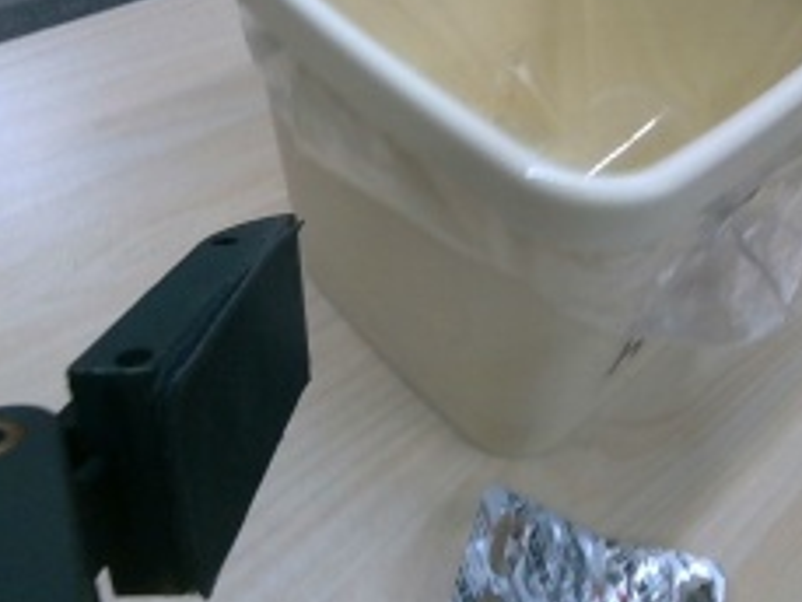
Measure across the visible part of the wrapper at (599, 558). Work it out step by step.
Actual span ≈ 7.8 cm
Edges: (464, 558), (705, 558)
Apparent span = 705 − 464 = 241 px
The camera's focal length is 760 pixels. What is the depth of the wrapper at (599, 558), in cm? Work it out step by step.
Distance from the camera = focal length × actual span / apparent span = 760 × 7.8 / 241 = 24.6 cm
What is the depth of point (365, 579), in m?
0.242
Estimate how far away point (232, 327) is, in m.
0.077
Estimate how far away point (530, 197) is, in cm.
16.2
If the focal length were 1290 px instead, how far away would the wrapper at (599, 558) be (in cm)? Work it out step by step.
Distance from the camera = focal length × actual span / apparent span = 1290 × 7.8 / 241 = 41.8 cm
